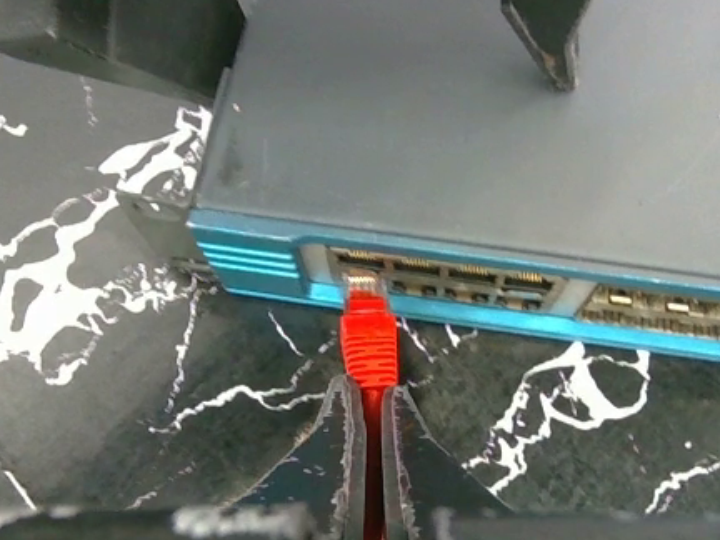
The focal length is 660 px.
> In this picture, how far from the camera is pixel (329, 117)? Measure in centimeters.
roughly 16.5 cm
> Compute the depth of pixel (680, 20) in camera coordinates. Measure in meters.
roughly 0.173 m
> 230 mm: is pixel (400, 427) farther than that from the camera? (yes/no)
no
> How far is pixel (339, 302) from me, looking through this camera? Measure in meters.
roughly 0.186 m
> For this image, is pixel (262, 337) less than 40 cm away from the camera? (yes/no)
yes
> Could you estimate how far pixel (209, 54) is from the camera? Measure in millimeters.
roughly 174 mm
